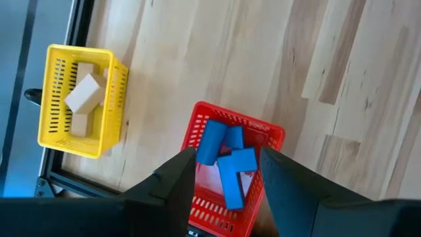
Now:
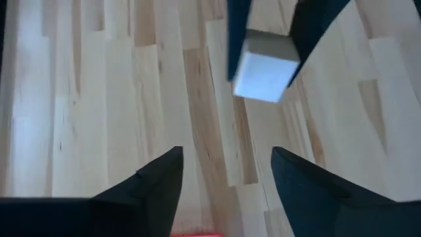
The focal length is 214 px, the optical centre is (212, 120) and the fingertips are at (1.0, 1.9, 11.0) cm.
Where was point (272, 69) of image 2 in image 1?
out of view
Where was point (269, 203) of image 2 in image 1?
[336, 128]
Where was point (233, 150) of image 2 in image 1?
[322, 64]
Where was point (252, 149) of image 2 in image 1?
[344, 70]
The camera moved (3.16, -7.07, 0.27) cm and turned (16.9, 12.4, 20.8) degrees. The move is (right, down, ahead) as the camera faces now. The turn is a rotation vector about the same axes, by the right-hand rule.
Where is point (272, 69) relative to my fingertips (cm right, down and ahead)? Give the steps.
Same point in image 1: out of view, so can't triangulate
Depth ≈ 12.8 cm
Right of the camera = (x − centre x) × depth / focal length = (272 − 212) × 12.8 / 214 = 3.6 cm
Down from the camera = (y − centre y) × depth / focal length = (69 − 120) × 12.8 / 214 = -3.1 cm
From the fingertips = (right, down, depth) − fingertips = (3.6, -3.1, 12.8) − (1.0, 1.9, 11.0) = (2.6, -5.0, 1.8) cm
Between the fingers? no
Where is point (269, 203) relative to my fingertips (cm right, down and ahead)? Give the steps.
Same point in image 1: (336, 128)
Lens distortion: small
With the camera's turn undone = (336, 128) rotated by (-16.9, -12.4, -20.8) degrees = (289, 154)
Disparity in y = 154 − 203 = -49 px
Pixels from centre = 154 − 120 = 34 px
Depth = (focal length × move down − pixels from centre × move ahead) / disparity = (214 × (-7.07) − 34 × 0.27) / (-49) = (-1512.98 − 9.18) / (-49) = -1522.16 / (-49) = 31.1 cm
Right of the camera = (x − centre x) × depth / focal length = (269 − 212) × 31.1 / 214 = 8.3 cm
Down from the camera = (y − centre y) × depth / focal length = (203 − 120) × 31.1 / 214 = 12.1 cm
From the fingertips = (right, down, depth) − fingertips = (8.3, 12.1, 31.1) − (1.0, 1.9, 11.0) = (7.3, 10.2, 20.1) cm
Between the fingers? no
